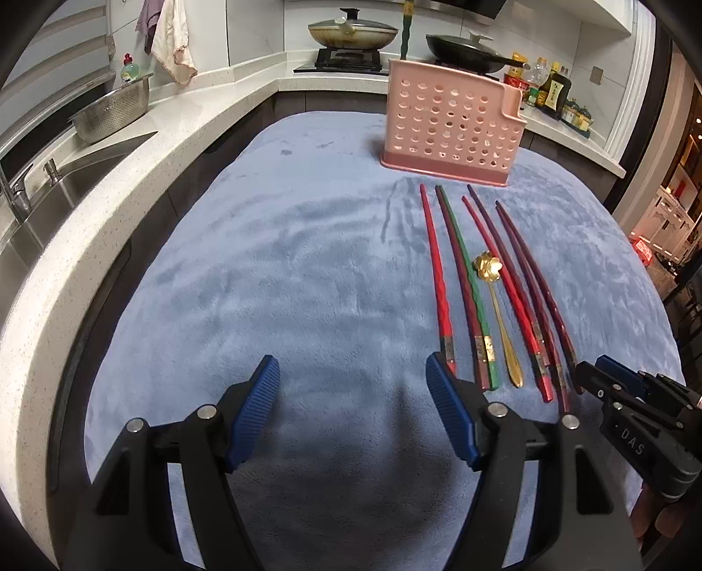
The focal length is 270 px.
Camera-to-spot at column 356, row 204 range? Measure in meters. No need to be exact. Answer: 0.27 meters
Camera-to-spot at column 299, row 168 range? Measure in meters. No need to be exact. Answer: 0.31 meters
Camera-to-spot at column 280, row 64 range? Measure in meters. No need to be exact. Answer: 0.80 meters
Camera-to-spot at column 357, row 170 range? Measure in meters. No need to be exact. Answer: 0.31 meters
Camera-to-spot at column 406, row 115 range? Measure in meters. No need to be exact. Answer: 0.27 meters
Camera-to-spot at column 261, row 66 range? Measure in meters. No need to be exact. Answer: 0.68 meters
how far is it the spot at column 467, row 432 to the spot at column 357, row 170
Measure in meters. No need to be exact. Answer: 0.31 meters
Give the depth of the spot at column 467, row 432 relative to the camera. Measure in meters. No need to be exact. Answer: 0.07 meters
